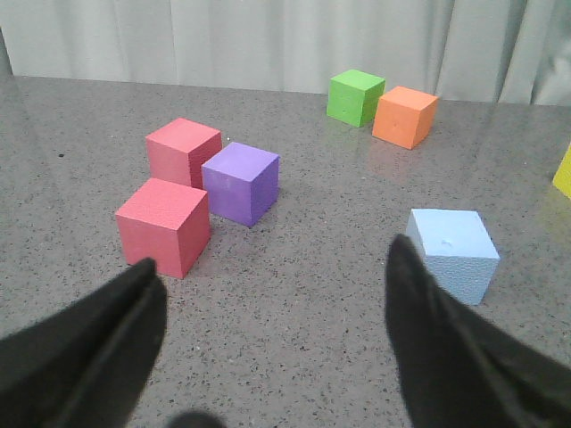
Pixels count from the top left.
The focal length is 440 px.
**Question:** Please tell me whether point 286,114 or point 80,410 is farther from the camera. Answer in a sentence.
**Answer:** Depth comparison of point 286,114 and point 80,410: the farther is point 286,114.

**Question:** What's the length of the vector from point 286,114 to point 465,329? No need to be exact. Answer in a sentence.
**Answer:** The segment joining point 286,114 and point 465,329 has a length of 62cm.

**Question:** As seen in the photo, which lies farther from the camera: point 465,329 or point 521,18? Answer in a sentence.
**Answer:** Depth comparison of point 465,329 and point 521,18: the farther is point 521,18.

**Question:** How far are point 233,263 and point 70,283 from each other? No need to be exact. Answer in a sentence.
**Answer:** A straight line from point 233,263 to point 70,283 would be 15cm long.

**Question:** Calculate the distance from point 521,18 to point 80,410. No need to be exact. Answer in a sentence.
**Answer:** The real-world distance between point 521,18 and point 80,410 is approximately 77cm.

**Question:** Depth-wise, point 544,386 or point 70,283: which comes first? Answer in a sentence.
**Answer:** Of point 544,386 and point 70,283, the camera is closer to point 544,386.

